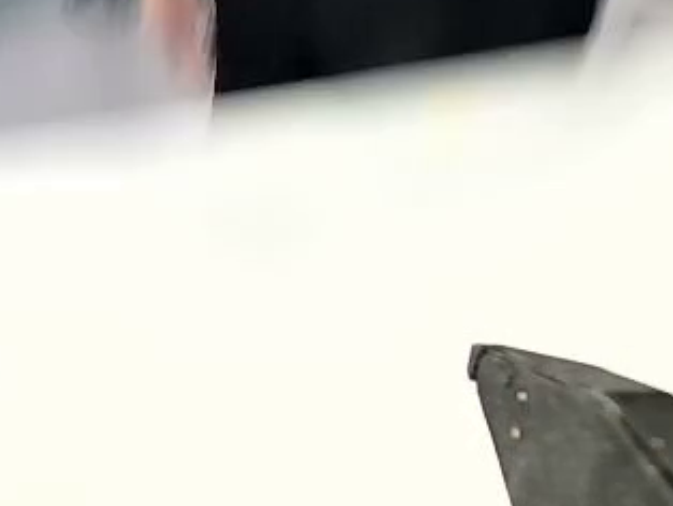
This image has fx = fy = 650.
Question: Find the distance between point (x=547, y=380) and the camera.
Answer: 8.3 cm.

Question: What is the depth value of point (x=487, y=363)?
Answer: 10.0 cm.

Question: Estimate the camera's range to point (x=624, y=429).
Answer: 7.0 cm.

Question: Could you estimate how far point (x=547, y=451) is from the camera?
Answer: 8.3 cm.

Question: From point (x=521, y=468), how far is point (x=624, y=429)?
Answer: 2.3 cm.

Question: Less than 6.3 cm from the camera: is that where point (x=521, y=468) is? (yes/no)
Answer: No.

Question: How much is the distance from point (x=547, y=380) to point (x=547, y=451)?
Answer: 0.9 cm.

